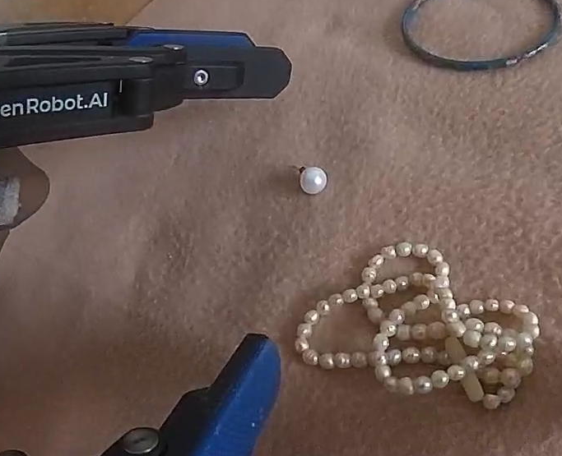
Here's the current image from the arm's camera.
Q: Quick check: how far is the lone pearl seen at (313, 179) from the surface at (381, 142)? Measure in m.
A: 0.03 metres
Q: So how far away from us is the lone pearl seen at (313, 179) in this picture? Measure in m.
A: 0.17 metres
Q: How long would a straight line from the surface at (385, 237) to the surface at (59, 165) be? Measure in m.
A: 0.18 metres
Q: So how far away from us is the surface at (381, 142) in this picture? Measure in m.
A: 0.17 metres
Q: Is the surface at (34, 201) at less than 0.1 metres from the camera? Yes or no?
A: no
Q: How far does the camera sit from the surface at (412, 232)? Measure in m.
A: 0.15 metres
